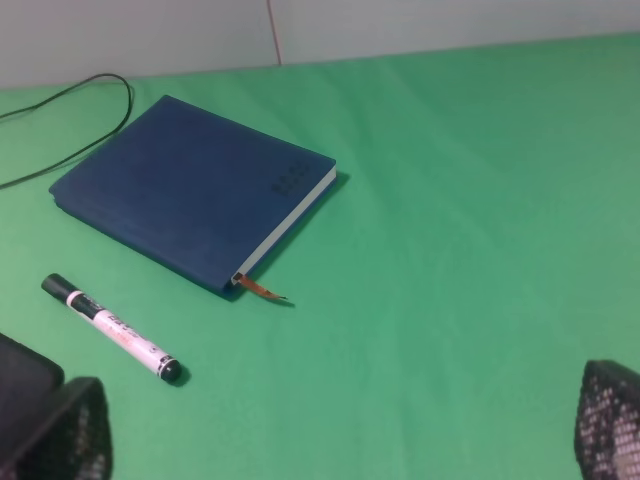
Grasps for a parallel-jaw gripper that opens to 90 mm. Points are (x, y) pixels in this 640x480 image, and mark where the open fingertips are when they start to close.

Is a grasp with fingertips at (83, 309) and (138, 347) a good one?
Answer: No

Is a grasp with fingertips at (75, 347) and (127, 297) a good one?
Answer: Yes

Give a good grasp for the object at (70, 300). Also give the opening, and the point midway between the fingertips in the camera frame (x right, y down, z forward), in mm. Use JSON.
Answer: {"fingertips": [[90, 345], [129, 310]], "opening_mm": 37, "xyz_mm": [-154, 63, 447]}

